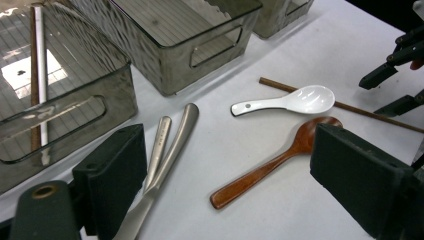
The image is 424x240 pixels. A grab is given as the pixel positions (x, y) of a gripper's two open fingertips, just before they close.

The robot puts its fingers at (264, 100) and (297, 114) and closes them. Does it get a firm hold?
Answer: No

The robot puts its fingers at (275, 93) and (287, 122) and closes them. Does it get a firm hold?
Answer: Yes

